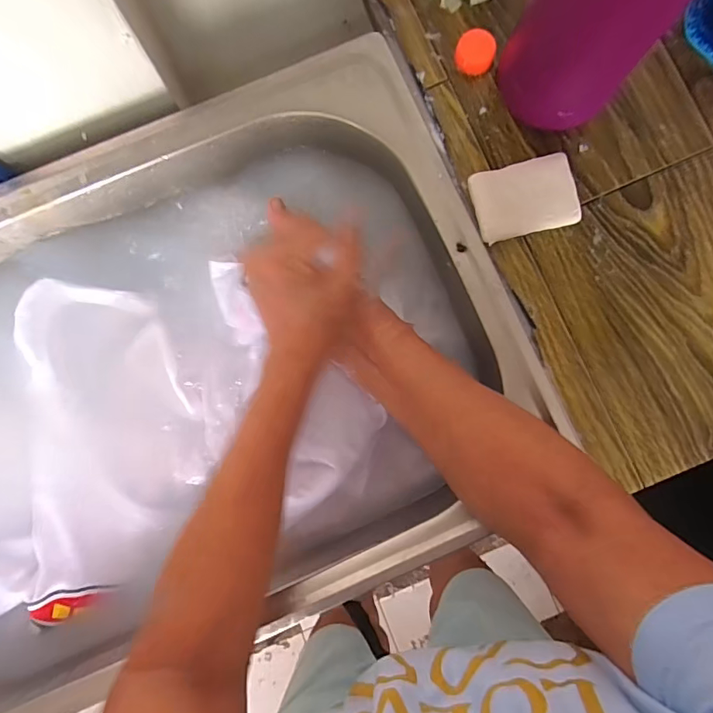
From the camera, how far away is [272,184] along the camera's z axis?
41.3 centimetres

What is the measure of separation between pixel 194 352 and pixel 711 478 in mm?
810

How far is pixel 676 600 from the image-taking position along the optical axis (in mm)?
201

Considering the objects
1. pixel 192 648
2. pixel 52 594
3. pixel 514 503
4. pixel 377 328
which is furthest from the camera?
pixel 52 594

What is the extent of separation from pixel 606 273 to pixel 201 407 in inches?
13.88

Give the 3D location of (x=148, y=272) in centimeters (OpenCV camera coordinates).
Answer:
(-18.6, -7.5, 41.5)

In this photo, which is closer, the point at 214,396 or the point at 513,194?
the point at 513,194

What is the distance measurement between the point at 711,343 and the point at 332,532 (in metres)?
0.34

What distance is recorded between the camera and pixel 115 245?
1.362 ft

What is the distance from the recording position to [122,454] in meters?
0.40

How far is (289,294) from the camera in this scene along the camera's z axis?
0.989 feet

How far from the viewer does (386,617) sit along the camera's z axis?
1122mm

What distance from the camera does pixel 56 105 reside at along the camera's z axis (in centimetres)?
36.2

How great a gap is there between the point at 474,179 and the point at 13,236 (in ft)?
1.26

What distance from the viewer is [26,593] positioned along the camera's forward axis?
14.80 inches

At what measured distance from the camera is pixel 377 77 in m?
0.38

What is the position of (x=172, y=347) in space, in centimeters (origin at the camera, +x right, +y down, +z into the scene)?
(-16.3, -0.8, 40.9)

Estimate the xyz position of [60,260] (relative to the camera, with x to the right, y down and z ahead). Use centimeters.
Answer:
(-26.2, -8.5, 41.0)

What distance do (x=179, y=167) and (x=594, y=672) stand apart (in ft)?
1.46

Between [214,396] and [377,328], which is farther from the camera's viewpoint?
[214,396]

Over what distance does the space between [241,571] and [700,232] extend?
424mm

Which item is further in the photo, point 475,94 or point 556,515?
point 475,94

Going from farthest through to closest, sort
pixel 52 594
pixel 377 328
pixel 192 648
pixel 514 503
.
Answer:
pixel 52 594 > pixel 377 328 > pixel 514 503 > pixel 192 648
